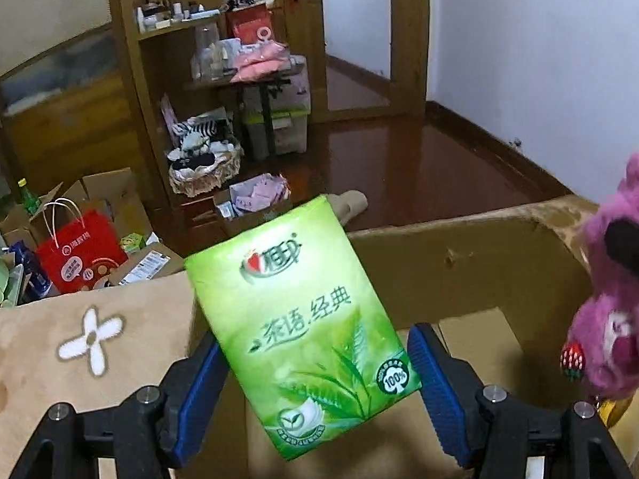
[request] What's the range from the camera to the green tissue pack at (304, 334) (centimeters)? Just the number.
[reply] 9.3
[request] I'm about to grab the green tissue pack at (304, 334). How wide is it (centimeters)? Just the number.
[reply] 5.0
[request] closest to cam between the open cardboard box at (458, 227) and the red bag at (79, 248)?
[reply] open cardboard box
